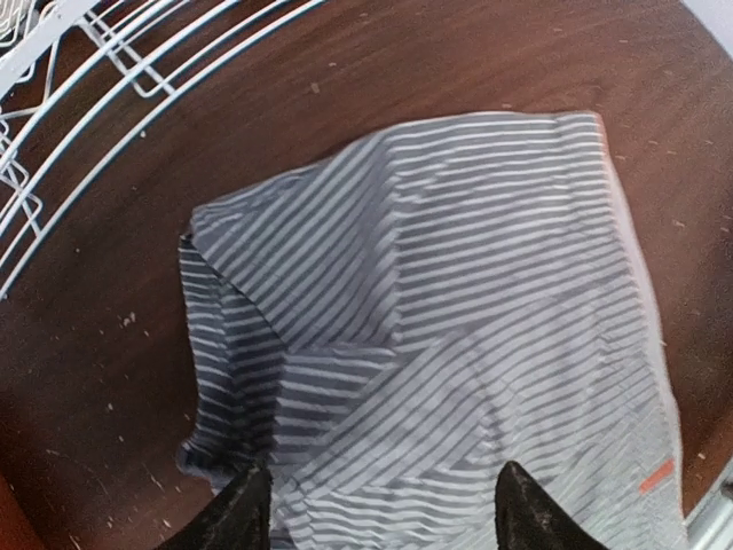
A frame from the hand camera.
What's the range from the camera to the spot at 72,233?
~18.2 centimeters
What's the range from the camera to the spot at 198,136?
~19.4 centimeters
What's the range from the camera to the spot at 385,279?
~18.3 centimeters
What's the range from the camera to the spot at 663,472?
~17.1 centimeters
What's the range from the camera to the spot at 272,38?
~20.7 centimeters
